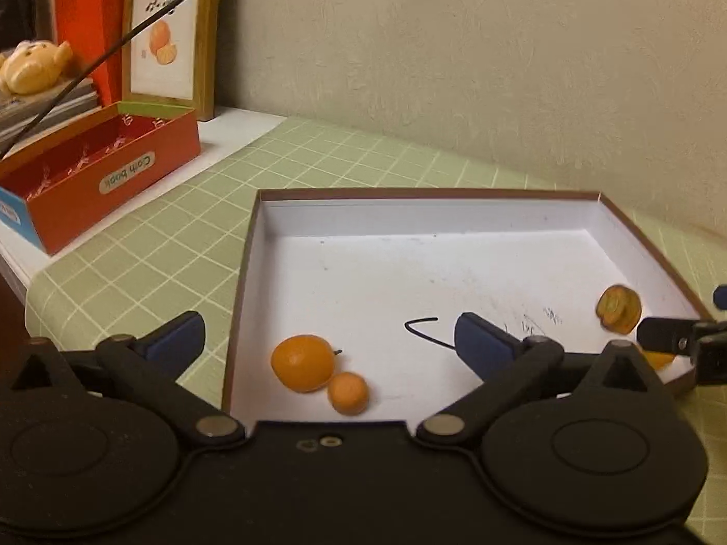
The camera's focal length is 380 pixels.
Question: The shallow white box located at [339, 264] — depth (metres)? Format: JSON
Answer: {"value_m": 0.29}

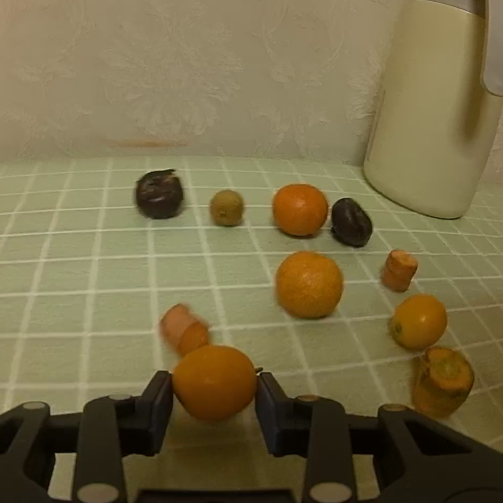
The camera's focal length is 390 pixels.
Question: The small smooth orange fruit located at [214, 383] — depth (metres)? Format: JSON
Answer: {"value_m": 0.14}

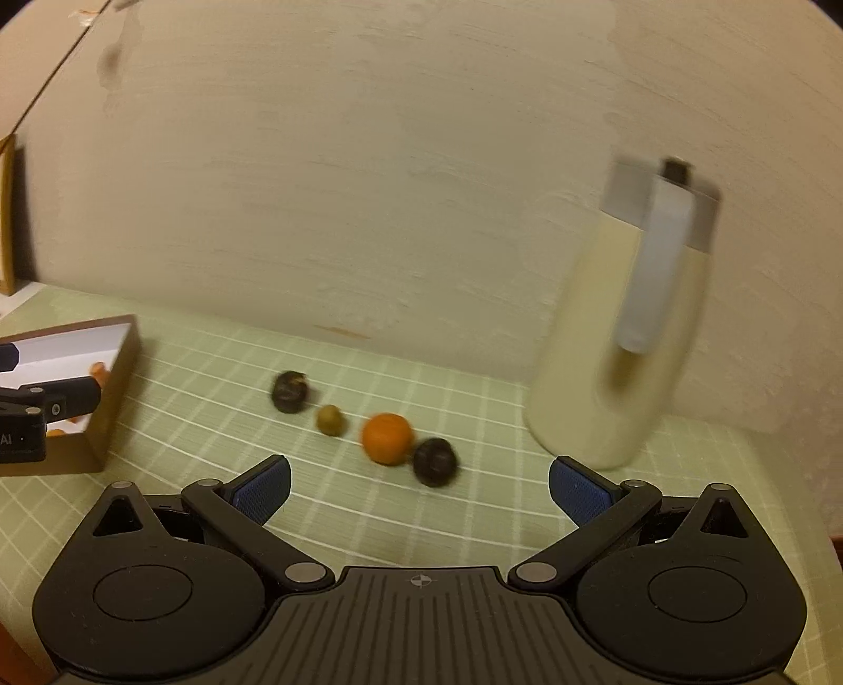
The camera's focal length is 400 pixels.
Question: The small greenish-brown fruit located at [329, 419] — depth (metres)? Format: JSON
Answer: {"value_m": 0.32}

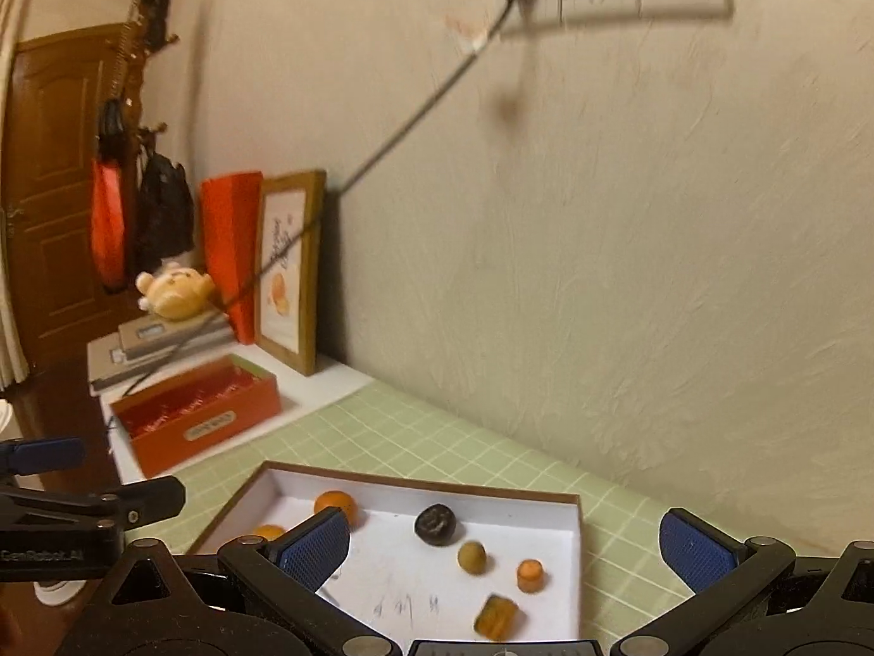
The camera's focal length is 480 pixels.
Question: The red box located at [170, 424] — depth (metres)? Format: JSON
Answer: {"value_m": 0.50}

